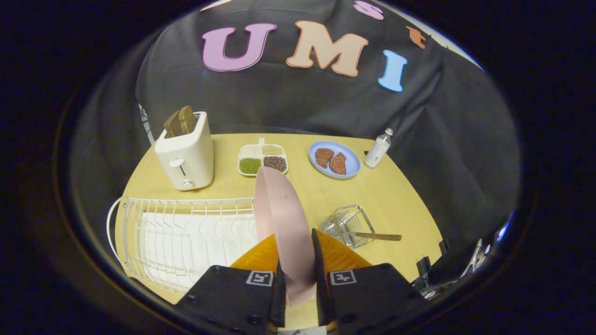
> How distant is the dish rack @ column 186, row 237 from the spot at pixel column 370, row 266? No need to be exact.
37 centimetres
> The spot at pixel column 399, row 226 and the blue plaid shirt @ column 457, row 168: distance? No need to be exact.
not in view
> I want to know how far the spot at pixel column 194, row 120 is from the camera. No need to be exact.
32 centimetres
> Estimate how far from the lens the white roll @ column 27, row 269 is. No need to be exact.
not in this picture
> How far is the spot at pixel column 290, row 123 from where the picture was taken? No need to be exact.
75 centimetres
